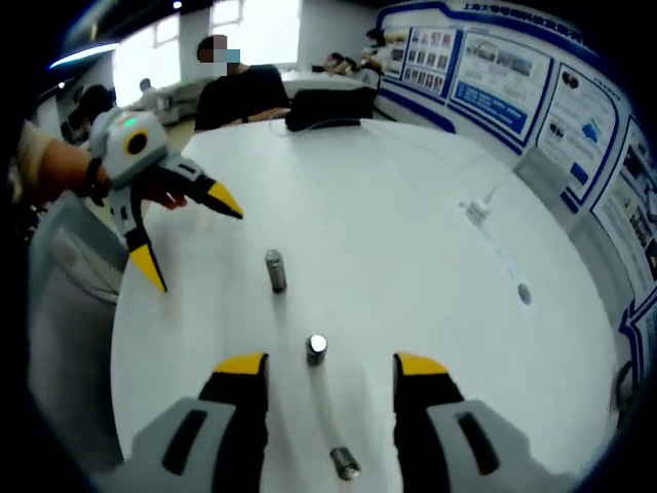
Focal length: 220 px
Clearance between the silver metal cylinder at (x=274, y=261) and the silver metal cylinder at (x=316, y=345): 2.7 inches
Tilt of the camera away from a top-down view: 40 degrees
